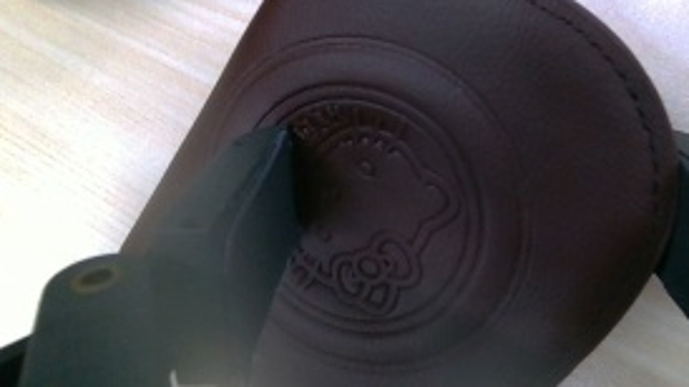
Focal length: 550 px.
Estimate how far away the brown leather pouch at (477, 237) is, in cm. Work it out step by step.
True size ≈ 8.2 cm
Edge pixels: (217, 87), (618, 318)
Size in the image = √((618 - 217)² + (318 - 87)²) = 463 px
Distance from the camera = focal length × true size / size in the image = 550 × 8.2 / 463 = 9.7 cm
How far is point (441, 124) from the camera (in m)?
0.09
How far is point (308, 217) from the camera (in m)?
0.09
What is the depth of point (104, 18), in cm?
13.9
